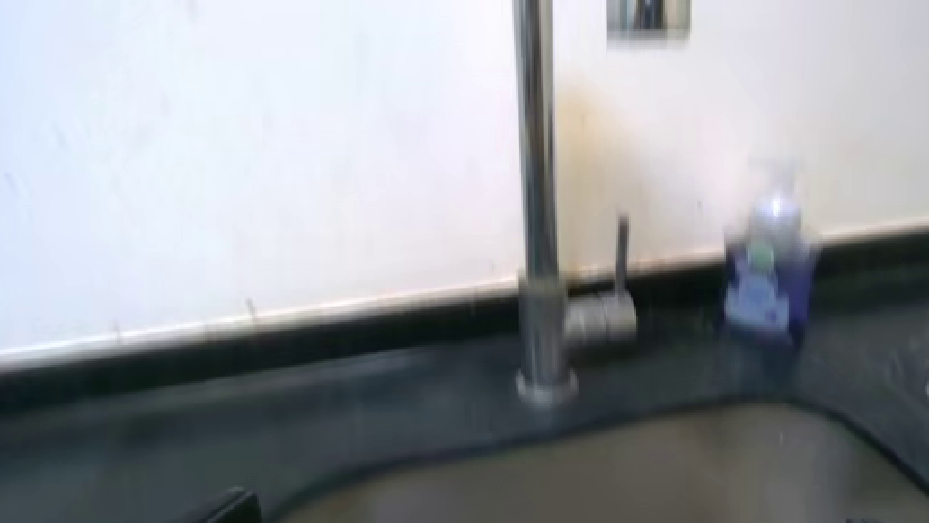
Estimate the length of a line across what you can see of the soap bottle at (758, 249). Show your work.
Physical size ≈ 7.8 cm
Opposite edges: (726, 244), (815, 259)
Size in the image = sqrt((815 - 726)^2 + (259 - 244)^2) = 90 px
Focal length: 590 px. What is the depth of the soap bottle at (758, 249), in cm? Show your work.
Depth = focal length * physical size / size in the image = 590 * 7.8 / 90 = 51.1 cm
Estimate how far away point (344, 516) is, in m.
0.384
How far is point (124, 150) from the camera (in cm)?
43.2
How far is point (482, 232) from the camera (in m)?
0.538
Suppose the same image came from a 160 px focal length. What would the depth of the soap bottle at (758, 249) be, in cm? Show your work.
Depth = focal length * physical size / size in the image = 160 * 7.8 / 90 = 13.9 cm
